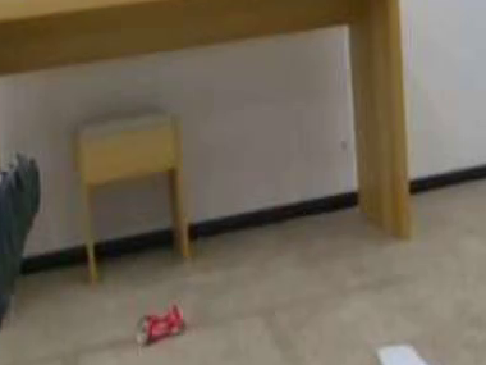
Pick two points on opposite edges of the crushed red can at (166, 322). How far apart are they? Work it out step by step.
Actual span ~ 12.0 cm
Opposite edges: (138, 334), (182, 316)
Span in the image = sqrt((182 - 138)**2 + (334 - 316)**2) = 48 px
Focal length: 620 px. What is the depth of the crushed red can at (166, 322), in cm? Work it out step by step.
Distance = focal length * actual span / span in the image = 620 * 12.0 / 48 = 155.0 cm
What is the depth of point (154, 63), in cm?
233.9
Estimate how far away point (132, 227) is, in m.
2.357
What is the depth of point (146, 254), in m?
2.329
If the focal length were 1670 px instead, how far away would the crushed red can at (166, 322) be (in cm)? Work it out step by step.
Distance = focal length * actual span / span in the image = 1670 * 12.0 / 48 = 417.5 cm
